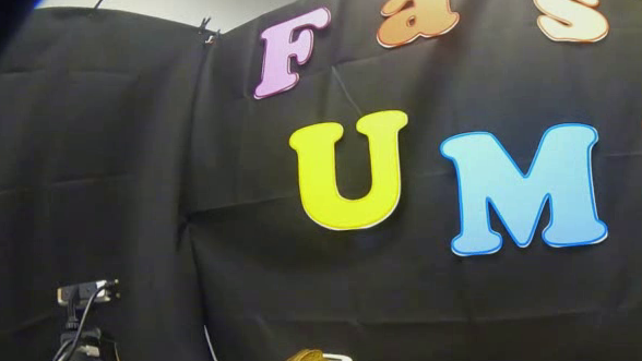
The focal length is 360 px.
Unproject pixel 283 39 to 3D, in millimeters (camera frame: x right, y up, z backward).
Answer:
(-162, 490, -1032)

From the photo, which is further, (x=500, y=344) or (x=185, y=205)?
(x=185, y=205)

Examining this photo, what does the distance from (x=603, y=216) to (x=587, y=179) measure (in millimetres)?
96

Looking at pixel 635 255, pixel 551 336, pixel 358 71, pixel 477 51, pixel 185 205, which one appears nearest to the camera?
pixel 635 255

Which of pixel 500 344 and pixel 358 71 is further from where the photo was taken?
pixel 358 71

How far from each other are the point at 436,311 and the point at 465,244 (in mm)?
187

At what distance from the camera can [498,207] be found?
65.7cm

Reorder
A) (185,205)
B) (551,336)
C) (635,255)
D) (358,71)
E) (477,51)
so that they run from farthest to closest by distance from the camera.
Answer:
(185,205) → (358,71) → (477,51) → (551,336) → (635,255)

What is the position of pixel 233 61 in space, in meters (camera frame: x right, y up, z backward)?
(-0.316, 0.421, -1.050)

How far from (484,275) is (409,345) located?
0.268m

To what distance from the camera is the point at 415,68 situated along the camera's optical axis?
814 mm

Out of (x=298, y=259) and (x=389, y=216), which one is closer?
(x=389, y=216)

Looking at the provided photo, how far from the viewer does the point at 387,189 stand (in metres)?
0.796

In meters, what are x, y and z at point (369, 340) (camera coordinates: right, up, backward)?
(0.094, -0.440, -0.777)

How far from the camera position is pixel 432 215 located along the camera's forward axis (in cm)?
73.4

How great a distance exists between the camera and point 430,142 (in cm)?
76.4

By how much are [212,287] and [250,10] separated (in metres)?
1.257

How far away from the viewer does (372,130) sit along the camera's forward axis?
0.840 metres

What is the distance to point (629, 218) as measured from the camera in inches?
19.40

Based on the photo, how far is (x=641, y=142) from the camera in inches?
19.71

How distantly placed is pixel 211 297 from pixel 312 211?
47.0 cm

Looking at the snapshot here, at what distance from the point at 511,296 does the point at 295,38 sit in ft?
3.297

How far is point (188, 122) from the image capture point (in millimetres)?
1044
